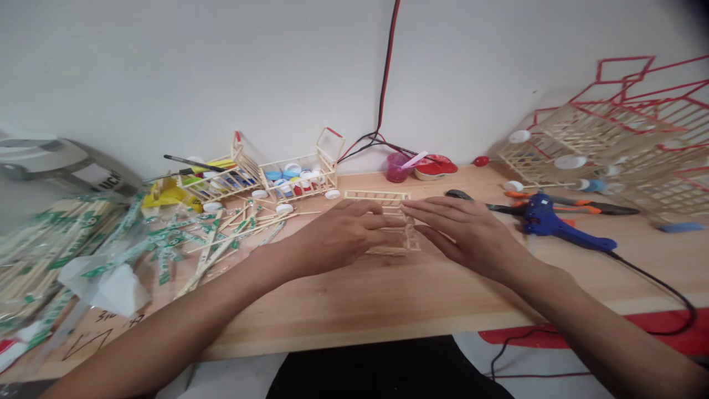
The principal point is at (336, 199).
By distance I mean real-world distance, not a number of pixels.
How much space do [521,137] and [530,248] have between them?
0.28 m

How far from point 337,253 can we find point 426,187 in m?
0.33

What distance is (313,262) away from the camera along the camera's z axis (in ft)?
0.54

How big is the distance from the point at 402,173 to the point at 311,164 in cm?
20.7

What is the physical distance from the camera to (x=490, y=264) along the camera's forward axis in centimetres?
18.2

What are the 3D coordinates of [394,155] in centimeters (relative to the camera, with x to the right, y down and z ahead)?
(13.1, -13.2, 39.7)

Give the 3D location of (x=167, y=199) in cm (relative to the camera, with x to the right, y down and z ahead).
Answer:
(-32.8, 0.0, 34.0)

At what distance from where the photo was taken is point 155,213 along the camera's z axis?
34.5 centimetres

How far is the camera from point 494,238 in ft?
0.58

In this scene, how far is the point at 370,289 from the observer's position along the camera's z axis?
0.812 ft

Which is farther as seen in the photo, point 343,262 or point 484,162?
point 484,162

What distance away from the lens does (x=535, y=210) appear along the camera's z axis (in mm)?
301

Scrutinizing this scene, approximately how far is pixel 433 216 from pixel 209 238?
37.0 cm

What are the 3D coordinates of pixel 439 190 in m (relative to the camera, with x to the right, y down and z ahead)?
(0.232, -0.027, 0.395)

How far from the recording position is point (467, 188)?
0.40 metres

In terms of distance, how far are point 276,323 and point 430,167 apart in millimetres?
485

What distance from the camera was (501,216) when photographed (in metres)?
0.33

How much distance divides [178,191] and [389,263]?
1.453ft

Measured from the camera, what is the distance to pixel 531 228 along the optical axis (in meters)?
0.29
